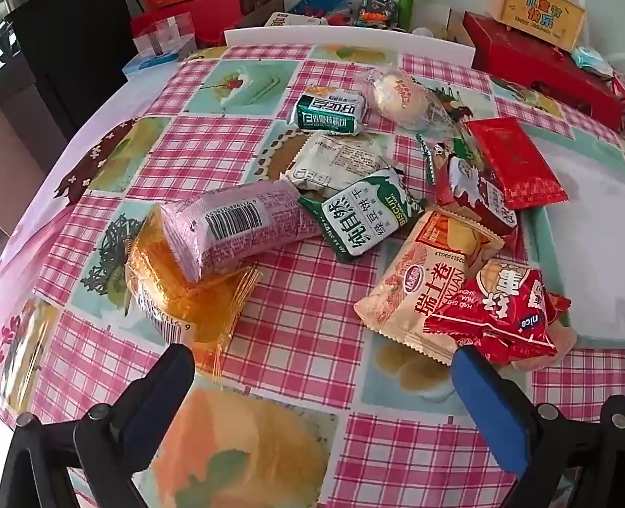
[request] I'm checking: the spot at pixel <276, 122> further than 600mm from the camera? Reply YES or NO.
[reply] NO
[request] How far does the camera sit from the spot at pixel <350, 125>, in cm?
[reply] Looks like 26.9cm.
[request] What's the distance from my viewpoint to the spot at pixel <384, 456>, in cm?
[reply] Depth: 13.6cm.
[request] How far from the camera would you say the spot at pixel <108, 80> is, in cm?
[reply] 52.2cm.
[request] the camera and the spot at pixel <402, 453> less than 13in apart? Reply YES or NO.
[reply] YES
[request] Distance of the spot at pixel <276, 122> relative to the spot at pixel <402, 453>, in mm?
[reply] Estimated: 332mm.
